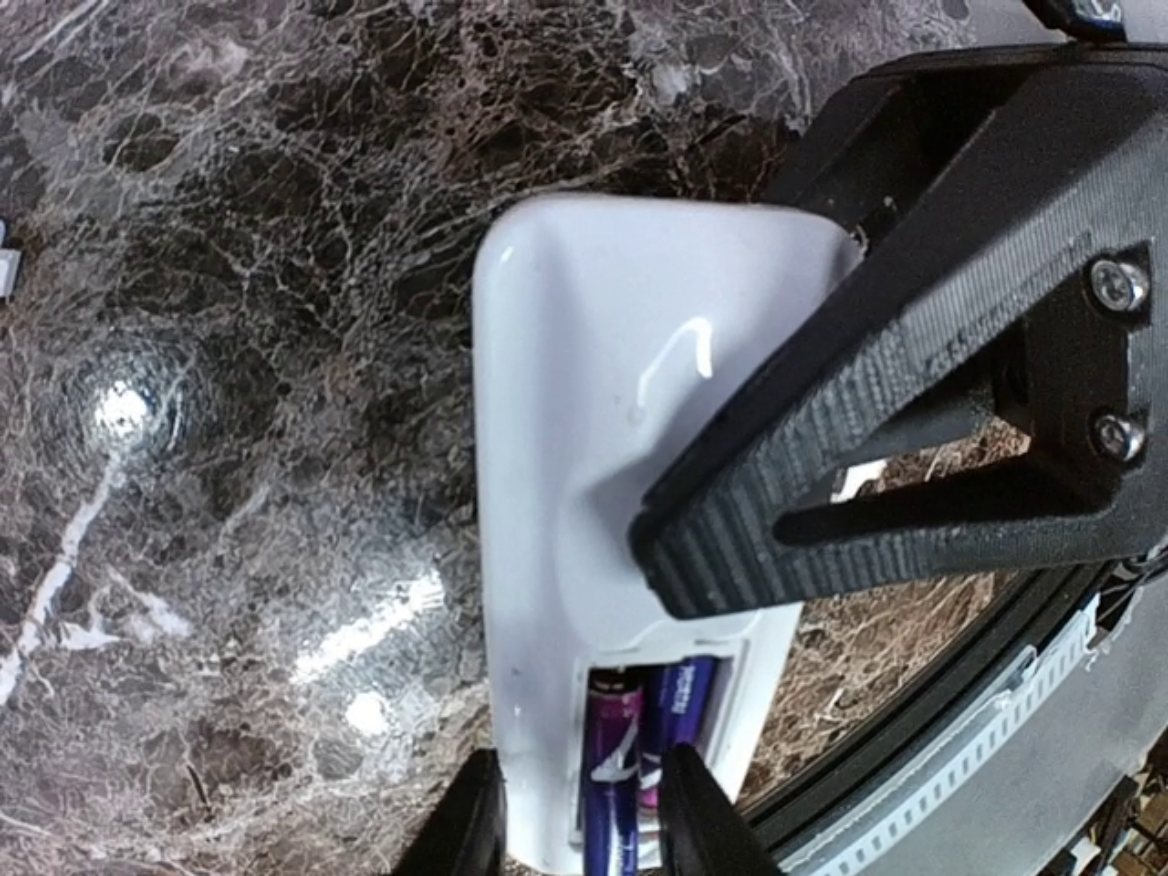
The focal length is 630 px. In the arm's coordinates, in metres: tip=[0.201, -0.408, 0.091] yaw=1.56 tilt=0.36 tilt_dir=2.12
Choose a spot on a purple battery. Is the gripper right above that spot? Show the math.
Purple battery: pixel (610, 783)
Spot straight below the gripper: (583, 772)
Gap right in the image ≈ 0.003 m
Gap up in the image ≈ 0.000 m
Image right, in the arm's axes = (cos(yaw), sin(yaw)) = (cos(1.56), sin(1.56)) = (0.011, 1.000)
Image up, in the arm's axes = (-sin(yaw), cos(yaw)) = (-1.000, 0.011)
Move = gap right × image right + gap up × image up = 0.003 × (0.011, 1.000) + 0.000 × (-1.000, 0.011) = (0.000, 0.003) m
Goal = tip + move = (0.201, -0.408) + (0.000, 0.003) = (0.201, -0.405) m
Distance to move = √(0.000² + 0.003²) = 0.003 m
Lined up (within 0.02 m)? 0.003 < 0.02, so yes
